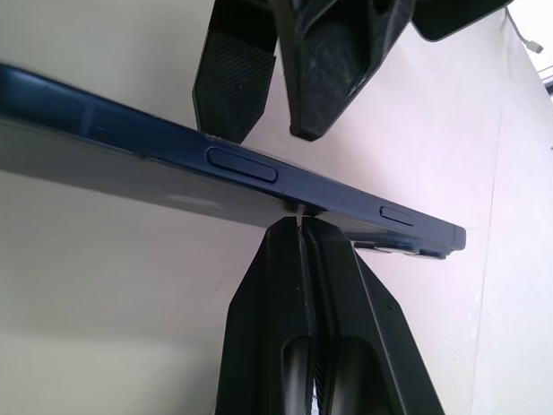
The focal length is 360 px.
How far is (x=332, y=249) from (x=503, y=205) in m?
0.331

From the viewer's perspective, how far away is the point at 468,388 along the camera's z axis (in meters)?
0.234

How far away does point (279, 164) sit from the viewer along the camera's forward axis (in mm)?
78

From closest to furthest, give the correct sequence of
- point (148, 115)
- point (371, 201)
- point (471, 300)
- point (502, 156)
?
1. point (148, 115)
2. point (371, 201)
3. point (471, 300)
4. point (502, 156)

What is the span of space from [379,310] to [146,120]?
0.056 m

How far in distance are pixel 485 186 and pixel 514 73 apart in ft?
0.804

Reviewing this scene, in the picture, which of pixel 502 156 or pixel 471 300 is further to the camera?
pixel 502 156

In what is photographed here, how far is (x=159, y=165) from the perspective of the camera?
2.72 inches

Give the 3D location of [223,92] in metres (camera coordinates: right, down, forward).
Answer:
(-0.018, -0.038, 0.117)

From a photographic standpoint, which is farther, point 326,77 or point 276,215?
point 276,215

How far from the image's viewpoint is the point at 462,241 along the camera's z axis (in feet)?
0.421

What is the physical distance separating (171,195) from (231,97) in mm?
41

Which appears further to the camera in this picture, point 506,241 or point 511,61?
point 511,61

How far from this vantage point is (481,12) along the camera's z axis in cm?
11.9

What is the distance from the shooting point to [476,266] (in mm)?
278

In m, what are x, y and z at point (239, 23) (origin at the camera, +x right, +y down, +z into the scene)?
(-0.012, -0.059, 0.112)

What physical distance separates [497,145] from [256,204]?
36.7 centimetres

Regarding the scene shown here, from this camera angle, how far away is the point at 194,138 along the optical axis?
0.229 feet

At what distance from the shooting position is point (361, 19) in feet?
0.220

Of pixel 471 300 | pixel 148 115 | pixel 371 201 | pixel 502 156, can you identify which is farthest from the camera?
pixel 502 156

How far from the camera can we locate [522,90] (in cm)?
47.0

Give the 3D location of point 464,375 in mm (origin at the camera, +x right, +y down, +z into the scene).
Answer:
(125, 111, 236)

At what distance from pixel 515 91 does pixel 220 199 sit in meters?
0.504
